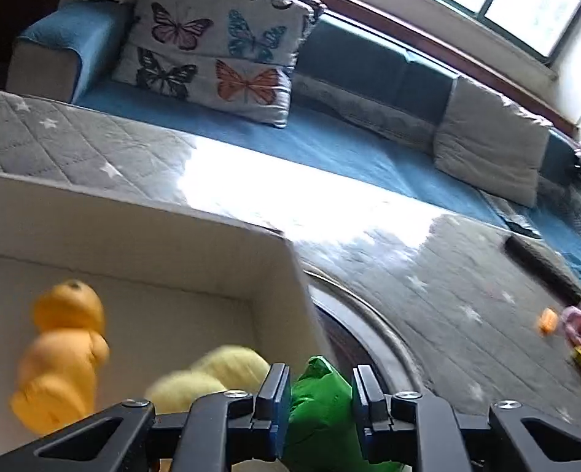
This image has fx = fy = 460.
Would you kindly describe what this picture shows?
A black gripper holds a green object near an open white box containing yellowish items, on a grey star-patterned surface with a blue sofa and cushions behind it.
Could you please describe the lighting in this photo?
Bright daylight with glare on the table.
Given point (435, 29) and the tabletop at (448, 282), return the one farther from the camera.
Point (435, 29).
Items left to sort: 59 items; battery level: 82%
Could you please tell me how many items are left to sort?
There are 59 items left to sort.
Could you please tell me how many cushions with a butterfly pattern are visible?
There is one cushion with a butterfly pattern.
